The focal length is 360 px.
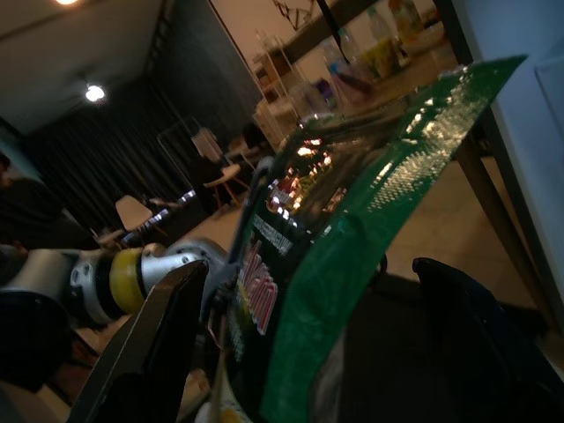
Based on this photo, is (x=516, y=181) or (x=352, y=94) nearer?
(x=516, y=181)

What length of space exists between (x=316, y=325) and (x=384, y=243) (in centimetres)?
2.5

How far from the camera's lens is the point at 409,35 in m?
1.00

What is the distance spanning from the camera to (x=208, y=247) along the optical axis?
335mm

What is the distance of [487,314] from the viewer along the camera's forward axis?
7.7 cm

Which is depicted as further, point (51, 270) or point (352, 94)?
point (352, 94)

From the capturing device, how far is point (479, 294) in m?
0.08

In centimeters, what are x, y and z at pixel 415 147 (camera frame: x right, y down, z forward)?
(3.1, -1.3, 8.0)

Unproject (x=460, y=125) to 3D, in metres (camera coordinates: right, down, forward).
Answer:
(0.039, -0.017, 0.077)

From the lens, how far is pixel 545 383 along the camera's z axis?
0.208ft

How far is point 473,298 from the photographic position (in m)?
0.08

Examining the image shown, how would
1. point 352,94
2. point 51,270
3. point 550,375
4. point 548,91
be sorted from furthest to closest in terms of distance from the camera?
point 352,94 → point 548,91 → point 51,270 → point 550,375

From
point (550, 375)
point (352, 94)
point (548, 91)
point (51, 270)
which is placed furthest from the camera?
point (352, 94)

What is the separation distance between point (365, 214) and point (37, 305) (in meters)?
0.29

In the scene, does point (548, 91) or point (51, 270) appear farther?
point (548, 91)

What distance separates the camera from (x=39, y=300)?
0.28m

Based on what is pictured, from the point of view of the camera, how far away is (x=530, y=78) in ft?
1.48

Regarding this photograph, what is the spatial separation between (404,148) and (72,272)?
1.049 ft

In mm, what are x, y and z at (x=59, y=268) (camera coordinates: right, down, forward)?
(-188, 55, 304)

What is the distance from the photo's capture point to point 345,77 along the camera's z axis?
3.024 ft

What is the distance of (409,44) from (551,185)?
2.151 ft

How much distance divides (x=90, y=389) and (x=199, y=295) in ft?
0.13

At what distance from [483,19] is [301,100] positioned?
59.4cm
